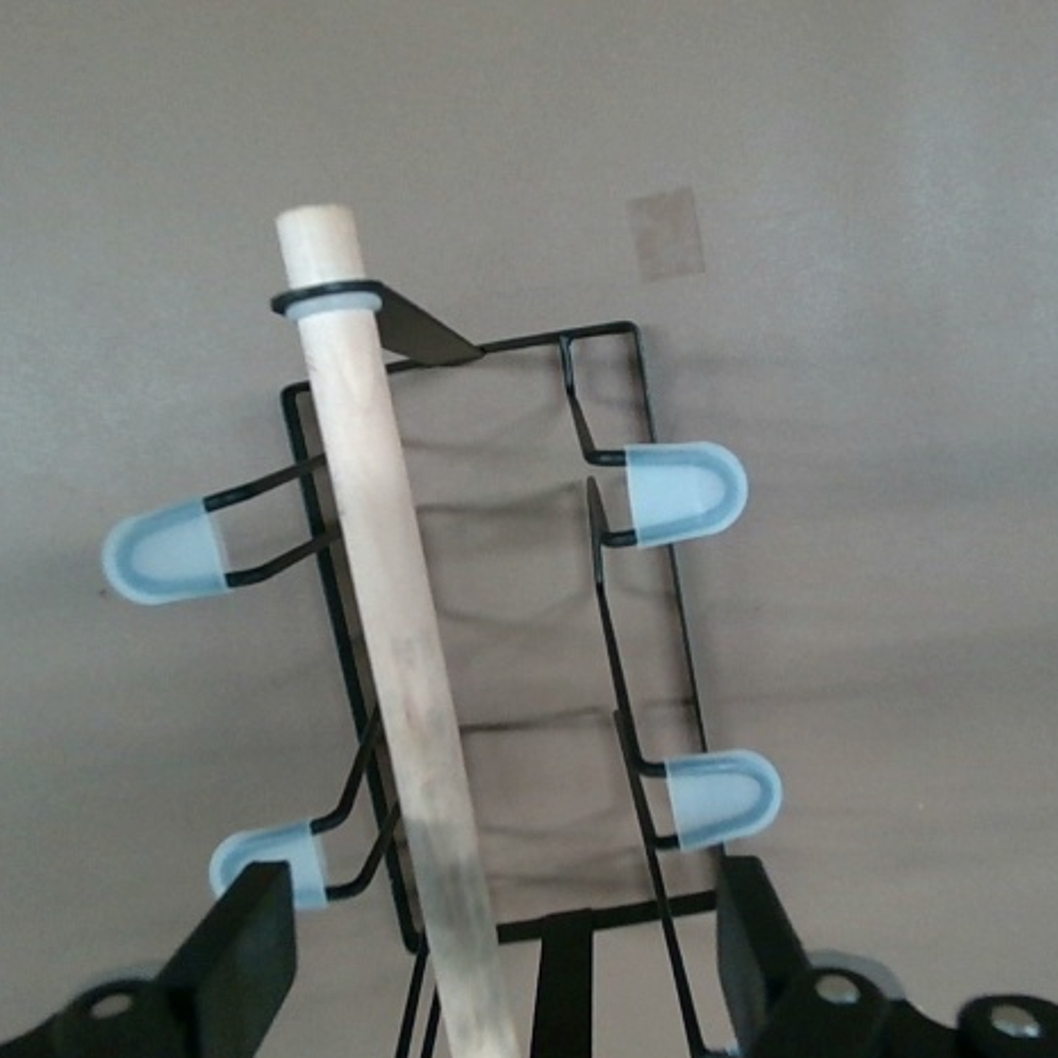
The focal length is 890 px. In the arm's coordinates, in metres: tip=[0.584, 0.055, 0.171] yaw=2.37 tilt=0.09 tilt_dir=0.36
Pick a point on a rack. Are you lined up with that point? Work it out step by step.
Rack: at (604, 597)
Going straight down, the gripper lands at: (553, 638)
Gap right in the image ≈ 0.019 m
Gap up in the image ≈ 0.016 m
Image right, in the arm's axes = (cos(yaw), sin(yaw)) = (cos(2.37), sin(2.37)) = (-0.717, 0.697)
Image up, in the arm's axes = (-sin(yaw), cos(yaw)) = (-0.697, -0.717)
Move = gap right × image right + gap up × image up = 0.019 × (-0.717, 0.697) + 0.016 × (-0.697, -0.717) = (-0.025, 0.002) m
Target = tip + move = (0.584, 0.055) + (-0.025, 0.002) = (0.559, 0.057) m
Length of the move = √((-0.025)² + 0.002²) = 0.025 m
Lined up (within 0.02 m)? 0.025 ≥ 0.02, so no
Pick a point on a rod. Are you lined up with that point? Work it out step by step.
Rod: at (408, 660)
Going straight down, the gripper lands at: (553, 638)
Gap right in the image ≈ -0.016 m
Gap up in the image ≈ 0.044 m, after correcting for the viewing angle (in raw pixels, the point is below the landing spot)
Image right, in the arm's axes = (cos(yaw), sin(yaw)) = (cos(2.37), sin(2.37)) = (-0.717, 0.697)
Image up, in the arm's axes = (-sin(yaw), cos(yaw)) = (-0.697, -0.717)
Move = gap right × image right + gap up × image up = -0.016 × (-0.717, 0.697) + 0.044 × (-0.697, -0.717) = (-0.019, -0.043) m
Target = tip + move = (0.584, 0.055) + (-0.019, -0.043) = (0.565, 0.012) m
Length of the move = √((-0.019)² + (-0.043)²) = 0.047 m
Lined up (within 0.02 m)? 0.047 ≥ 0.02, so no
